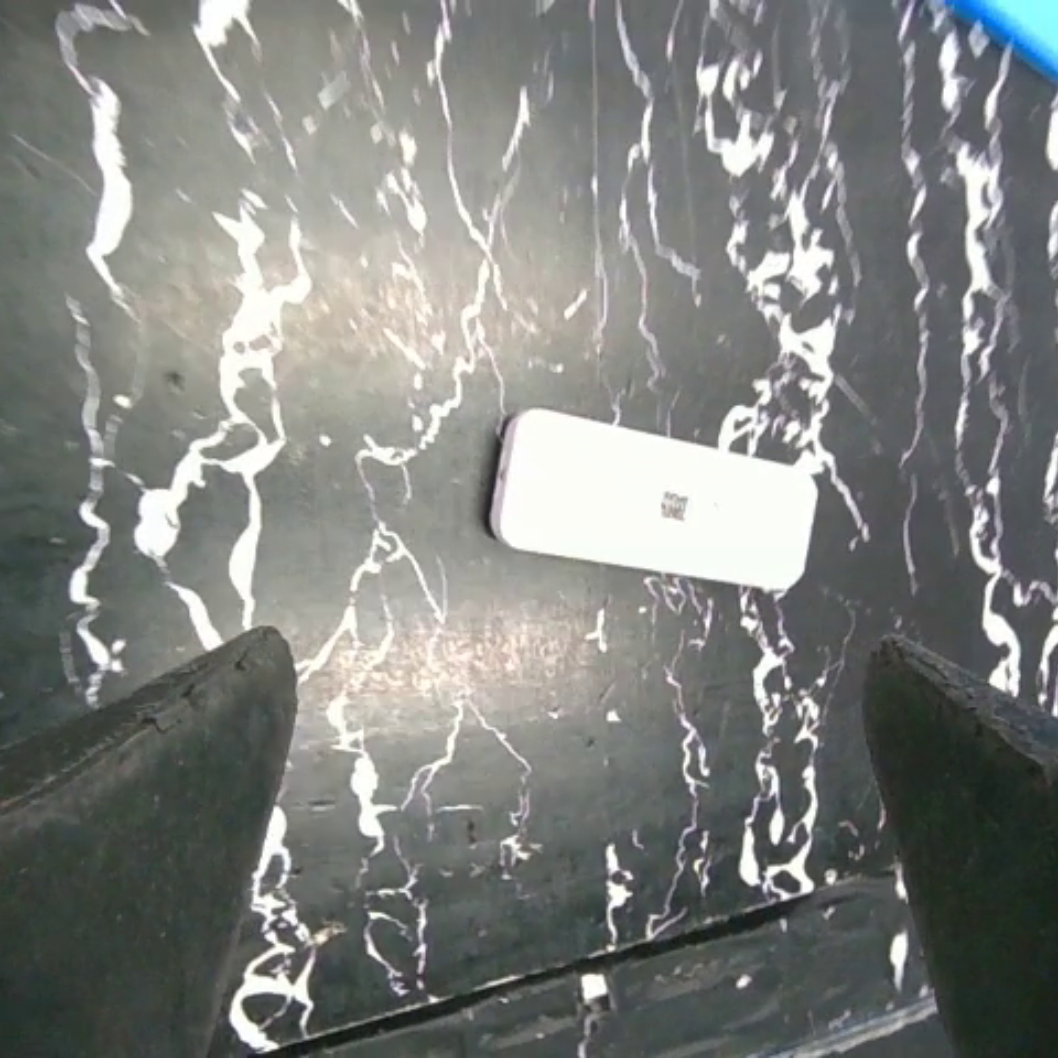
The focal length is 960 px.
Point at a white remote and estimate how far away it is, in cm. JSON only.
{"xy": [624, 497], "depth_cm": 34.4}
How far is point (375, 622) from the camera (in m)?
0.329
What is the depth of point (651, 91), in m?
0.355
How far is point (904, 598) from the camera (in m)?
0.434
